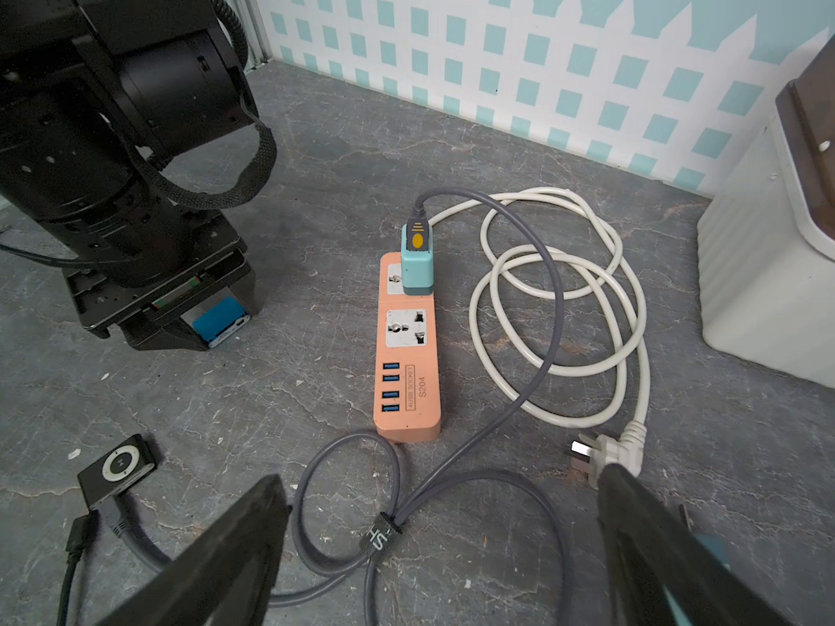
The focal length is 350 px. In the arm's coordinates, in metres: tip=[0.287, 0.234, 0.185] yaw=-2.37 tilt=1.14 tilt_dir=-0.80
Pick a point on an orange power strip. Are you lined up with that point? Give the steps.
Orange power strip: pixel (408, 400)
Spot straight below the gripper: (434, 563)
Error right in the picture ≈ -0.020 m
Error up in the picture ≈ 0.090 m
Picture right, in the arm's axes = (cos(yaw), sin(yaw)) = (cos(-2.37), sin(-2.37)) = (-0.717, -0.697)
Picture up, in the arm's axes = (-sin(yaw), cos(yaw)) = (0.697, -0.717)
Move = error right × picture right + error up × picture up = -0.020 × (-0.717, -0.697) + 0.090 × (0.697, -0.717) = (0.077, -0.051) m
New position = tip + move = (0.287, 0.234) + (0.077, -0.051) = (0.364, 0.183) m
Distance to move = √(0.077² + (-0.051)²) = 0.092 m
Lined up (within 0.02 m)? 0.092 ≥ 0.02, so no
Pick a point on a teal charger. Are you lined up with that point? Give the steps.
Teal charger: pixel (417, 266)
Spot straight below the gripper: (434, 563)
Error right in the picture ≈ -0.016 m
Error up in the picture ≈ 0.176 m
Picture right, in the arm's axes = (cos(yaw), sin(yaw)) = (cos(-2.37), sin(-2.37)) = (-0.717, -0.697)
Picture up, in the arm's axes = (-sin(yaw), cos(yaw)) = (0.697, -0.717)
Move = error right × picture right + error up × picture up = -0.016 × (-0.717, -0.697) + 0.176 × (0.697, -0.717) = (0.134, -0.115) m
New position = tip + move = (0.287, 0.234) + (0.134, -0.115) = (0.421, 0.119) m
Distance to move = √(0.134² + (-0.115)²) = 0.177 m
Lined up (within 0.02 m)? 0.177 ≥ 0.02, so no
